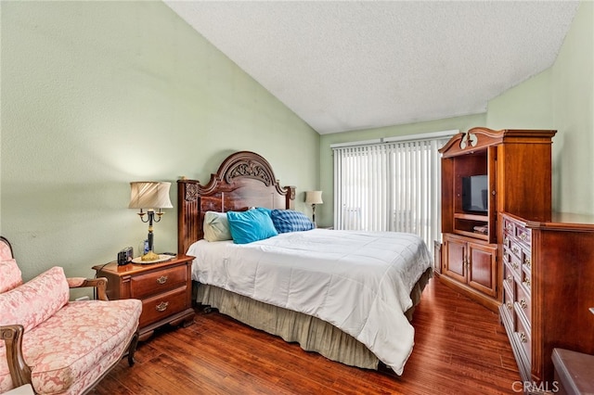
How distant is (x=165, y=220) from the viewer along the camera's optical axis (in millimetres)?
2805

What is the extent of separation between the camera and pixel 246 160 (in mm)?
3654

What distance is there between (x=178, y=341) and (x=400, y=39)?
3566 millimetres

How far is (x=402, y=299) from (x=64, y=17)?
334 centimetres

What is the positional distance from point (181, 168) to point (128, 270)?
130cm

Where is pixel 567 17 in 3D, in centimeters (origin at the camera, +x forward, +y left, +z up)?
(217, -225, 150)

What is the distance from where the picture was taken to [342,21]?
2670 mm

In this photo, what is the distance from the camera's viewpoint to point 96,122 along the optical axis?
2234 mm

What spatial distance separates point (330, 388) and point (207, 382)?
0.78m

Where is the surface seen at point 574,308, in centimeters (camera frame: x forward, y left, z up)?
(131, -139, -56)

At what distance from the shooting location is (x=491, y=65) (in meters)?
2.92

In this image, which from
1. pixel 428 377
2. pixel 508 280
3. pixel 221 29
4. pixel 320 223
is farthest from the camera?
pixel 320 223

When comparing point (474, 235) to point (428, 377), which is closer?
point (428, 377)

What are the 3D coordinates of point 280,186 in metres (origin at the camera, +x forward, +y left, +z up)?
(4.44, 0.28, 0.18)

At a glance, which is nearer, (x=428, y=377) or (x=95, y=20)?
(x=428, y=377)

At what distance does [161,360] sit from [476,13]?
151 inches

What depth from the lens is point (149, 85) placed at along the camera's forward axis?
2.64 m

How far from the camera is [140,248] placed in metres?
2.57

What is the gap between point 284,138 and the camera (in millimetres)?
4566

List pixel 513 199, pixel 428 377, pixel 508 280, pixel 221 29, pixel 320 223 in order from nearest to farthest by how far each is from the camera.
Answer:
pixel 428 377 → pixel 508 280 → pixel 513 199 → pixel 221 29 → pixel 320 223

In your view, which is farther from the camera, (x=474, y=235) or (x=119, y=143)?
(x=474, y=235)

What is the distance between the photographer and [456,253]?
11.0 ft

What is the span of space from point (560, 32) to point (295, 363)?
3.58 meters
